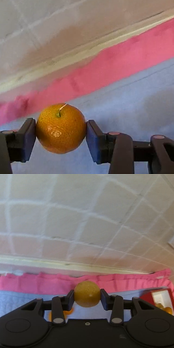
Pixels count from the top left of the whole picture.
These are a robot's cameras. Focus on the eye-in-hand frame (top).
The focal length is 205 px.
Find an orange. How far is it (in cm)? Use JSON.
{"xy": [60, 129], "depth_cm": 12.0}
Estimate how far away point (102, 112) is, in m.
0.26
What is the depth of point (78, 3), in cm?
28.3
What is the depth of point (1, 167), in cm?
6.4
